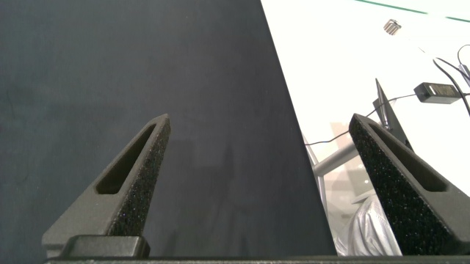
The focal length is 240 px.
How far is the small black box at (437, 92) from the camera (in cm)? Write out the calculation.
Actual size ≈ 5.3 cm
Edges: (436, 103), (438, 84)
Apparent size = √((438 - 436)² + (103 - 84)²) = 19 px
Depth = focal length · actual size / apparent size = 240 · 5.3 / 19 = 66.9 cm
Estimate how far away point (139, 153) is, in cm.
9.8
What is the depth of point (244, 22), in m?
0.590
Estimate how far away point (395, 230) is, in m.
0.090
